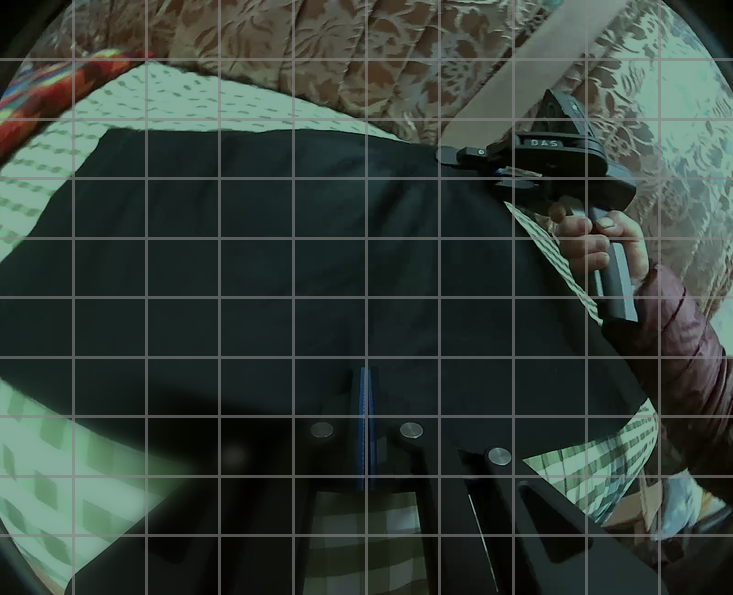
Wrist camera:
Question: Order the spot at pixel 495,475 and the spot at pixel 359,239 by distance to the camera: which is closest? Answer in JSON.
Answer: {"estimate": "spot at pixel 495,475"}

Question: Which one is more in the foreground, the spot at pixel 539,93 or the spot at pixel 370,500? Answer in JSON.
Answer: {"estimate": "spot at pixel 370,500"}

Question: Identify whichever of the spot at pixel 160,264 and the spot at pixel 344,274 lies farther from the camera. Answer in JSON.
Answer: {"estimate": "spot at pixel 344,274"}

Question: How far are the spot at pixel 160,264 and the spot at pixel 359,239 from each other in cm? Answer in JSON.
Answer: {"estimate_cm": 10.8}

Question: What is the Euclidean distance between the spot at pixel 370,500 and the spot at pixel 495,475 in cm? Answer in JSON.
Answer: {"estimate_cm": 6.6}

